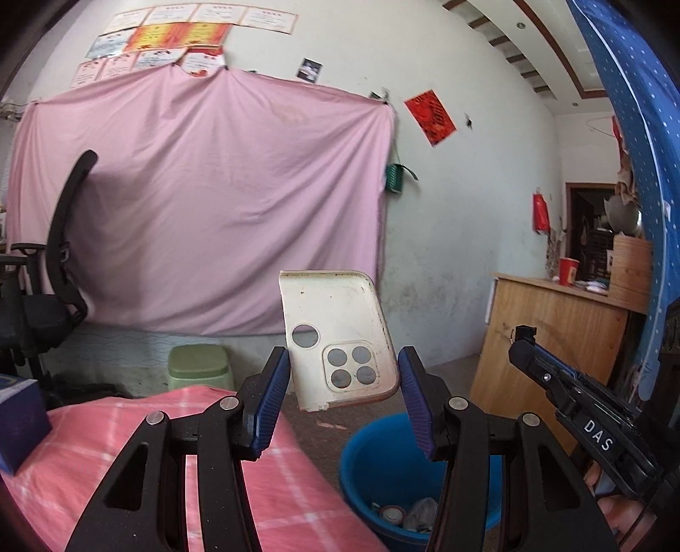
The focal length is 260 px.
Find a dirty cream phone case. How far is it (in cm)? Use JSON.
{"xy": [336, 336], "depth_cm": 12.5}
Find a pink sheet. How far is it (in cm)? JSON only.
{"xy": [204, 212], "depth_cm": 87.1}
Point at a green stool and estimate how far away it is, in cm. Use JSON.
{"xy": [198, 367], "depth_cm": 76.6}
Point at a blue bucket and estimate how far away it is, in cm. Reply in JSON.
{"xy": [395, 467], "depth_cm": 40.1}
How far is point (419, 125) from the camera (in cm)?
125.4
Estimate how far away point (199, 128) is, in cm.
78.4
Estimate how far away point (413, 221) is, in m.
1.340
